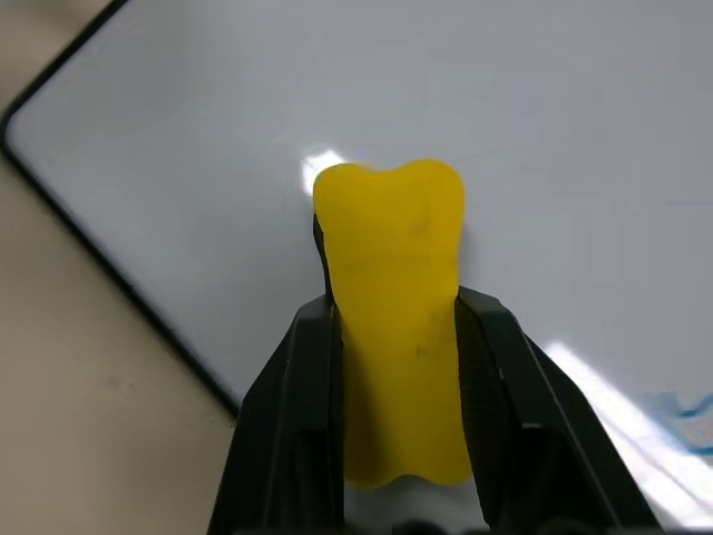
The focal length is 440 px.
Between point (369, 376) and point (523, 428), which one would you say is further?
point (369, 376)

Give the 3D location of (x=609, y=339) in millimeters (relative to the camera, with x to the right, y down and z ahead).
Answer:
(63, 17, 105)

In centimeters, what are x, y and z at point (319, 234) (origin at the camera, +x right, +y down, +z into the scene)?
(-0.8, -0.8, 10.7)

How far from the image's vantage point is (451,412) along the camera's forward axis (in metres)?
0.089

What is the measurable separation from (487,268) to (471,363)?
0.128ft

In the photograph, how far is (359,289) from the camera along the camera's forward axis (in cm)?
9.1

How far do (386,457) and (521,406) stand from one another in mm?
36

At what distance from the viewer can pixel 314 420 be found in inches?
2.46

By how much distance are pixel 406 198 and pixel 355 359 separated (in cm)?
3.6

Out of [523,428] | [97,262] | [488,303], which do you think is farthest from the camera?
[97,262]

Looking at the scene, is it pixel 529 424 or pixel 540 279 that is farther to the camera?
pixel 540 279

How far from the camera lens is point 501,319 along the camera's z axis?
7.9 cm

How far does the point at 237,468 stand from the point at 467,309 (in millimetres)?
49

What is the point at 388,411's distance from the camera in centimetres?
8.9

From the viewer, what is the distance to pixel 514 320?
0.079 metres

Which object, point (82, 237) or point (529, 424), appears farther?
point (82, 237)

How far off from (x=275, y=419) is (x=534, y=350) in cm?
4.3

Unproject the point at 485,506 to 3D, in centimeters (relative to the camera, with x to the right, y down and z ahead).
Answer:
(2.4, 4.2, 7.7)

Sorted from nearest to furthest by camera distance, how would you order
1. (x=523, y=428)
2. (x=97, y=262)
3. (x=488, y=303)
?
(x=523, y=428) < (x=488, y=303) < (x=97, y=262)

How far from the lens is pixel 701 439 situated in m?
0.097

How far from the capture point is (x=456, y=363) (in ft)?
0.295

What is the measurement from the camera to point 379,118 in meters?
0.124
